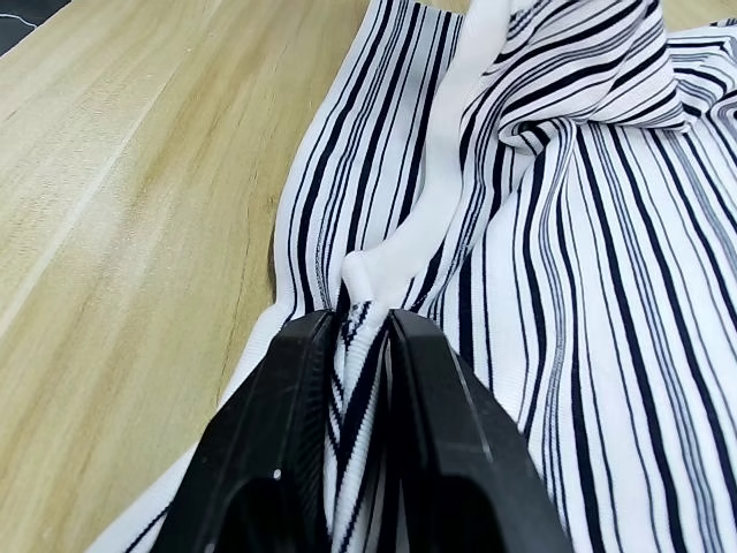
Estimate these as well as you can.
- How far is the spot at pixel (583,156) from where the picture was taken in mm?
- About 158mm.
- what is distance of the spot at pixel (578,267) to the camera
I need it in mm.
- About 128mm.
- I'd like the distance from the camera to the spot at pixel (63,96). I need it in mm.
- About 163mm.
